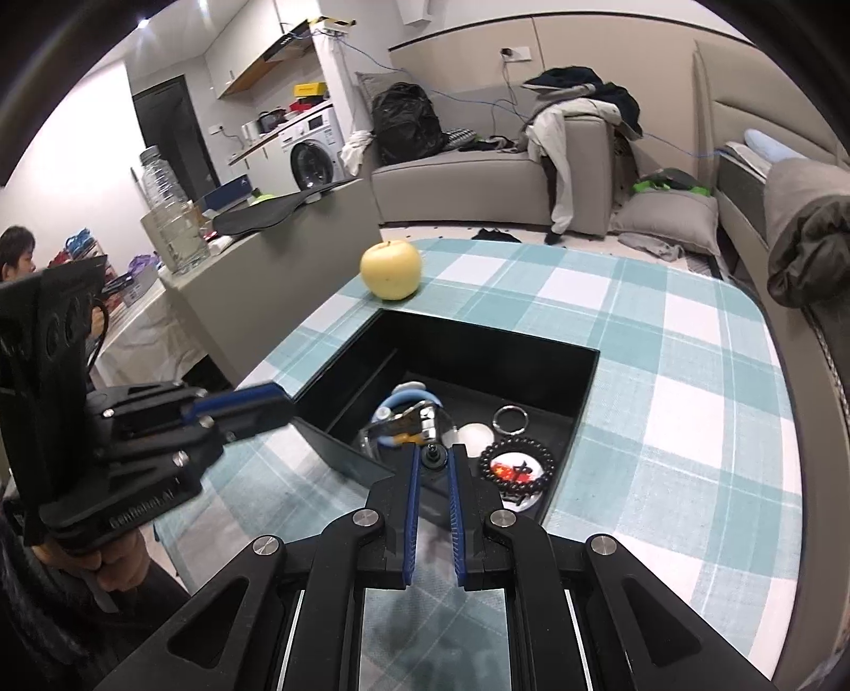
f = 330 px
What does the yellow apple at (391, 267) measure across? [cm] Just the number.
7.3
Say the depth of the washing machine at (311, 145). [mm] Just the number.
1653
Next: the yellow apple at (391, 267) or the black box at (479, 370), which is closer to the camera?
black box
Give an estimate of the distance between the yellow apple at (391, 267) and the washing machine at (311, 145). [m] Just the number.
1.998
